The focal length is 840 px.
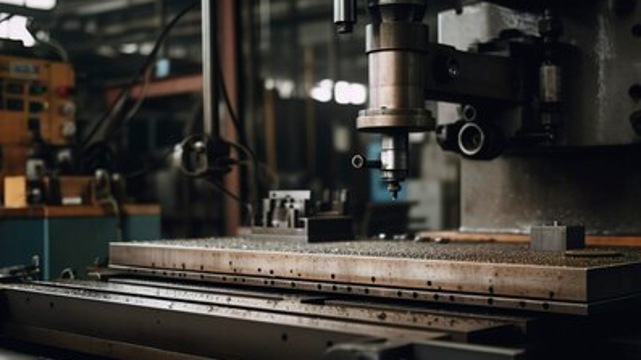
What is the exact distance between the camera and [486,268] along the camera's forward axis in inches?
38.6

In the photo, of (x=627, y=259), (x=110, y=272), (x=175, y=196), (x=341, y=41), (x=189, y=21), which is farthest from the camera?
(x=341, y=41)

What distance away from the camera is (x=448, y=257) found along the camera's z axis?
43.6 inches

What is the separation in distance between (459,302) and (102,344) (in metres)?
0.47

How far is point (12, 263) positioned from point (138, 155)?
209 centimetres

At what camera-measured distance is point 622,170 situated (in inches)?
64.2

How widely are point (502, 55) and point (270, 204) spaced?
0.52m

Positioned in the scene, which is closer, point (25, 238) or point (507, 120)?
point (507, 120)

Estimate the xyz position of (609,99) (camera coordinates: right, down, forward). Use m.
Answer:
(0.53, -0.15, 1.56)

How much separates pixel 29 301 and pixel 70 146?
2.50 meters

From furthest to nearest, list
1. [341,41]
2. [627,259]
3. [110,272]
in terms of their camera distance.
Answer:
[341,41]
[110,272]
[627,259]

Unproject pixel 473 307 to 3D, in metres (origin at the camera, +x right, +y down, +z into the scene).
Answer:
(0.18, 0.15, 1.01)

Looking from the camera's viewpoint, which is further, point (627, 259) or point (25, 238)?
point (25, 238)

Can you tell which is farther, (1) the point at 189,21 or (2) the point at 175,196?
(1) the point at 189,21

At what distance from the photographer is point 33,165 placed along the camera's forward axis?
324 cm

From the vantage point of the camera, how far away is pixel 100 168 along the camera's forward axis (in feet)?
12.0

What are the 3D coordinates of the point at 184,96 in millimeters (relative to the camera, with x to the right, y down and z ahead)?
(-816, -505, 5065)

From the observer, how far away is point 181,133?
221 inches

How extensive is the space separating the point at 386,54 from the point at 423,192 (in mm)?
6000

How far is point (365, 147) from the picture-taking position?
26.6 ft

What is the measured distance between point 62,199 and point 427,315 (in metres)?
2.57

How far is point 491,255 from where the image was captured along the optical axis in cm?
114

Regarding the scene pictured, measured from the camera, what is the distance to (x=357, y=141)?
7.36 meters
